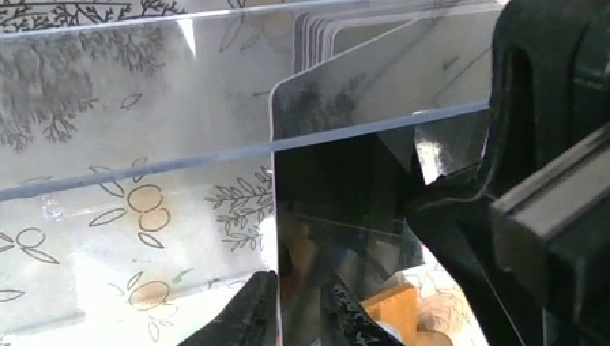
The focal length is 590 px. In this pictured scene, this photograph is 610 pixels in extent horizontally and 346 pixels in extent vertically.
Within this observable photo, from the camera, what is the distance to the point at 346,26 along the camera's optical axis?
15.0 cm

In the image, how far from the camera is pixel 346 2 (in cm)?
15.5

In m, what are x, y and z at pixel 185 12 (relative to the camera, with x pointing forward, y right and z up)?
(0.141, -0.028, 0.038)

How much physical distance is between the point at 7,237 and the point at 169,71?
6.2 centimetres

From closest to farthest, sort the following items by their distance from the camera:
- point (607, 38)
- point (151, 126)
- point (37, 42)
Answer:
point (607, 38)
point (37, 42)
point (151, 126)

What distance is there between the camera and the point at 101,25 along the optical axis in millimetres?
134

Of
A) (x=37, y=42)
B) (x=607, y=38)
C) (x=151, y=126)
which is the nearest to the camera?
(x=607, y=38)

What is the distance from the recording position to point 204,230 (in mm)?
177

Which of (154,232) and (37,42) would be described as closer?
(37,42)

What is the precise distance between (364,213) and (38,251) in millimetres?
91

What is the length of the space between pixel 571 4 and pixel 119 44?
0.341ft

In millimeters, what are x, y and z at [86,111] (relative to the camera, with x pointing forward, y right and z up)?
(143, -53, 15)

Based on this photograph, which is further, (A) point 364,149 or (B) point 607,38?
(A) point 364,149

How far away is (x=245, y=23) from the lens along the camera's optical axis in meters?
0.147

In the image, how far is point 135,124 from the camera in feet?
0.492

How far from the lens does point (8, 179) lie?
5.70 inches

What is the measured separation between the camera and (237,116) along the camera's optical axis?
0.524 feet

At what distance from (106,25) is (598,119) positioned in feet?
0.357

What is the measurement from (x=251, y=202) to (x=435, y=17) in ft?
0.243

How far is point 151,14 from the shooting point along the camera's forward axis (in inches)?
5.43

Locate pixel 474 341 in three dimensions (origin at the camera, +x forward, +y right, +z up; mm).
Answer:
(274, 81, -80)

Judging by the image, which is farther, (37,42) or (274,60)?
(274,60)

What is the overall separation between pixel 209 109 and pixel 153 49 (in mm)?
22
